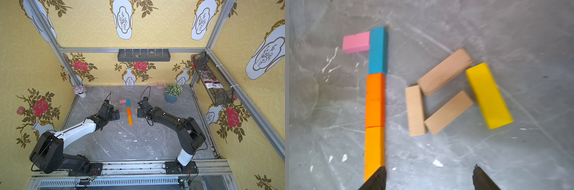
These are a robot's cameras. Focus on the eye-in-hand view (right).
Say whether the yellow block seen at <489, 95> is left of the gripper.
No.

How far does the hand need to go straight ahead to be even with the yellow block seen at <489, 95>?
99 mm.

